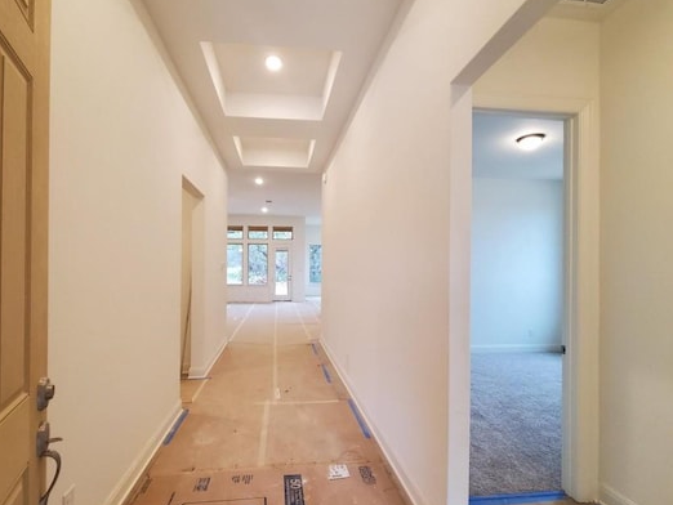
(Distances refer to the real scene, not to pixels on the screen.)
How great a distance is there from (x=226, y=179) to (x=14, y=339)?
453cm

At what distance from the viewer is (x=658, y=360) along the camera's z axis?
1.61m

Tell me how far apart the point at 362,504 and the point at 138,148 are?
2.41 metres

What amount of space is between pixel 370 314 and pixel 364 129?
5.27 feet

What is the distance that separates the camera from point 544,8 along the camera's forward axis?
1080mm

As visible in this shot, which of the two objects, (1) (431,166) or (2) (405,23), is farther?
(2) (405,23)

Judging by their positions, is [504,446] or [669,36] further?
[504,446]

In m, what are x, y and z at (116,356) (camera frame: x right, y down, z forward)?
(-1.17, 0.55, 1.59)

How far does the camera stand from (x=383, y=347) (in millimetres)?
2280

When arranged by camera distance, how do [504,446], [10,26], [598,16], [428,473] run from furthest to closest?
[504,446] → [598,16] → [428,473] → [10,26]

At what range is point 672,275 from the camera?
159 cm

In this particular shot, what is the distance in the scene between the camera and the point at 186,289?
376 centimetres

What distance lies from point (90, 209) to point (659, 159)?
8.78 ft

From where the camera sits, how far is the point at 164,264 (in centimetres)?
234

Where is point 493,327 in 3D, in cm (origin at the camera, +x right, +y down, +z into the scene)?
(233, 115, 494)

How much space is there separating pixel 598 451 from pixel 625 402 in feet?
1.12

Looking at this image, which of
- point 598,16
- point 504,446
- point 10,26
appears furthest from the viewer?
point 504,446

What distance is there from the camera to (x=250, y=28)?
6.92 feet

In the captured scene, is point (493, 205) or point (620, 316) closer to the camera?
point (620, 316)

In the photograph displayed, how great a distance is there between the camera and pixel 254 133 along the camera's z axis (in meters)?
3.71

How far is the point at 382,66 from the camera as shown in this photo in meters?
2.35

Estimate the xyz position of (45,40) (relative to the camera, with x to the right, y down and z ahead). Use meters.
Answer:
(-0.78, -0.56, 0.82)

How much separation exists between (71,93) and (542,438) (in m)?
3.54
